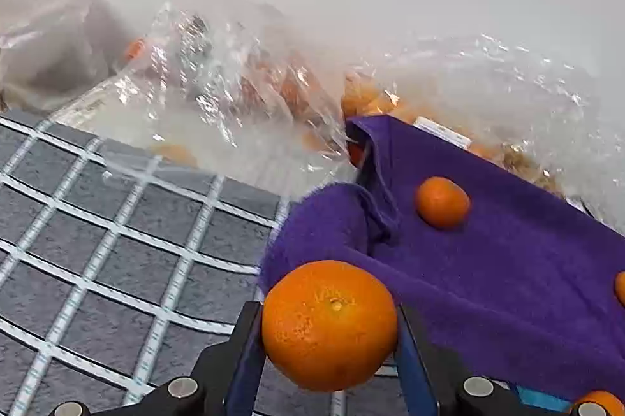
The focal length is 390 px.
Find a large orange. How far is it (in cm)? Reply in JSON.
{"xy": [326, 318], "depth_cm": 9.9}
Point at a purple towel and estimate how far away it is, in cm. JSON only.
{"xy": [514, 286], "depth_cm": 25.7}
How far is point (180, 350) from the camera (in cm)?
15.1
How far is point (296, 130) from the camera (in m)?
0.282
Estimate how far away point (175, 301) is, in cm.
17.0
